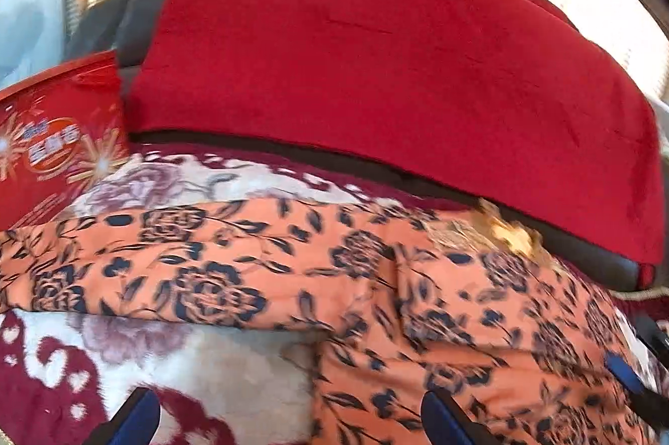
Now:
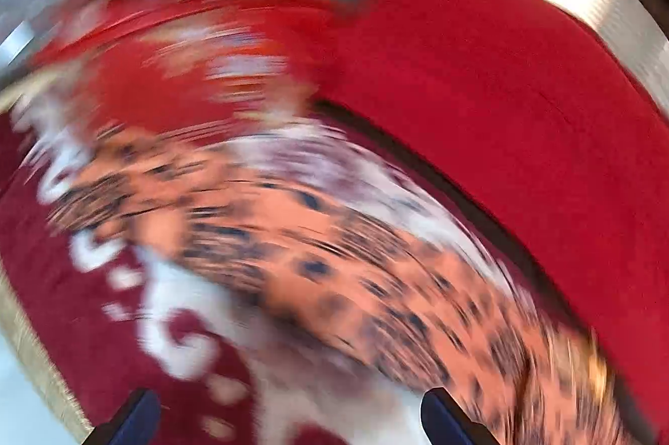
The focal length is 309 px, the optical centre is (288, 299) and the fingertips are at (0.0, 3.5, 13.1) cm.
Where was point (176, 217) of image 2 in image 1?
[27, 278]
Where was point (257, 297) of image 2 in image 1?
[83, 305]
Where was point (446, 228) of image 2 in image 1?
[270, 180]
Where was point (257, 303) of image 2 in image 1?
[85, 310]
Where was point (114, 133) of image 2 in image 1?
out of view
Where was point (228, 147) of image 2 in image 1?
[64, 211]
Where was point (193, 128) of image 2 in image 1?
[35, 209]
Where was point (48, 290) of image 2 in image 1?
out of view
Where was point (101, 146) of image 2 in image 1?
out of view
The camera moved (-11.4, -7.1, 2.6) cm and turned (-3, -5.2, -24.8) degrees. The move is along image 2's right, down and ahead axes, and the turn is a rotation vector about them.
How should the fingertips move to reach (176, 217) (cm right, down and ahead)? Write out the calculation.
Same point in image 1: (27, 278)
Lens distortion: too large to triangulate
Depth by eye ≈ 21.4 cm
Right of the camera ≈ -8.4 cm
Down from the camera ≈ -6.1 cm
From the fingertips = (right, down, depth) - fingertips = (-8.4, -6.1, 21.4) - (0.0, 3.5, 13.1) = (-8.4, -9.6, 8.3) cm
Is that point where the fingertips would close? no
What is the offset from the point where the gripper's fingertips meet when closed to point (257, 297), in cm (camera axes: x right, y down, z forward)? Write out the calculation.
Same point in image 1: (83, 305)
Lens distortion: too large to triangulate
Depth by eye ≈ 19.7 cm
Right of the camera = (x - centre x) × depth / focal length = (257 - 288) × 19.7 / 309 = -2.0 cm
Down from the camera = (y - centre y) × depth / focal length = (297 - 299) × 19.7 / 309 = -0.1 cm
From the fingertips = (right, down, depth) - fingertips = (-2.0, -0.1, 19.7) - (0.0, 3.5, 13.1) = (-2.0, -3.6, 6.6) cm
Is that point where the fingertips would close? no
